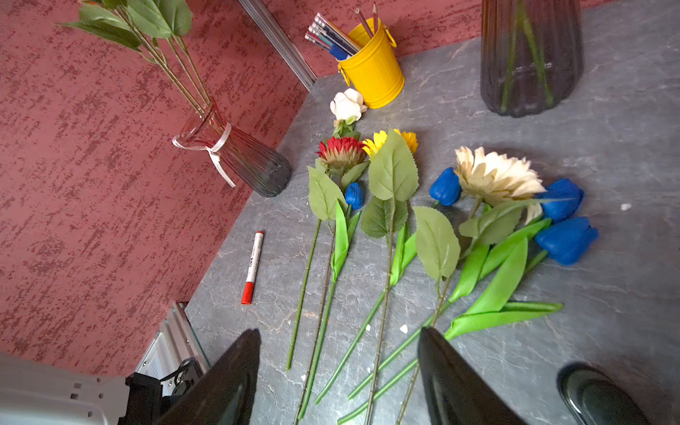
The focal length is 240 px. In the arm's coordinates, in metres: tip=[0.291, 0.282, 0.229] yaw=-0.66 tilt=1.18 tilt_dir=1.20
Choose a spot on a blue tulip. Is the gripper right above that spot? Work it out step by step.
Blue tulip: at (567, 238)
Where the gripper would land: (460, 374)
Offset right in the picture ≈ 0.123 m
Offset up in the picture ≈ 0.091 m
Picture right, in the arm's axes = (cos(yaw), sin(yaw)) = (cos(-0.66), sin(-0.66)) = (0.790, -0.613)
Picture up, in the arm's axes = (-sin(yaw), cos(yaw)) = (0.613, 0.790)
Move = offset right * picture right + offset up * picture up = 0.123 * (0.790, -0.613) + 0.091 * (0.613, 0.790) = (0.153, -0.004) m
New position = tip + move = (0.291, 0.282) + (0.153, -0.004) = (0.444, 0.278) m
Length of the move = sqrt(0.153^2 + (-0.004)^2) = 0.153 m
Lined up (within 0.02 m)? 0.153 >= 0.02, so no
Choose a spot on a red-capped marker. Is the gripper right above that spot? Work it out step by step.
Red-capped marker: at (246, 298)
Where the gripper would land: (460, 374)
Offset right in the picture ≈ -0.344 m
Offset up in the picture ≈ 0.120 m
Picture right, in the arm's axes = (cos(yaw), sin(yaw)) = (cos(-0.66), sin(-0.66)) = (0.790, -0.613)
Picture up, in the arm's axes = (-sin(yaw), cos(yaw)) = (0.613, 0.790)
Move = offset right * picture right + offset up * picture up = -0.344 * (0.790, -0.613) + 0.120 * (0.613, 0.790) = (-0.198, 0.306) m
New position = tip + move = (0.291, 0.282) + (-0.198, 0.306) = (0.093, 0.588) m
Length of the move = sqrt((-0.198)^2 + 0.306^2) = 0.364 m
Lined up (within 0.02 m)? 0.364 >= 0.02, so no
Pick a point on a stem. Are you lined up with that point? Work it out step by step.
Stem: at (336, 374)
Where the gripper would land: (460, 374)
Offset right in the picture ≈ -0.147 m
Offset up in the picture ≈ 0.004 m
Picture right, in the arm's axes = (cos(yaw), sin(yaw)) = (cos(-0.66), sin(-0.66)) = (0.790, -0.613)
Picture up, in the arm's axes = (-sin(yaw), cos(yaw)) = (0.613, 0.790)
Move = offset right * picture right + offset up * picture up = -0.147 * (0.790, -0.613) + 0.004 * (0.613, 0.790) = (-0.114, 0.093) m
New position = tip + move = (0.291, 0.282) + (-0.114, 0.093) = (0.177, 0.375) m
Length of the move = sqrt((-0.114)^2 + 0.093^2) = 0.147 m
Lined up (within 0.02 m)? 0.147 >= 0.02, so no
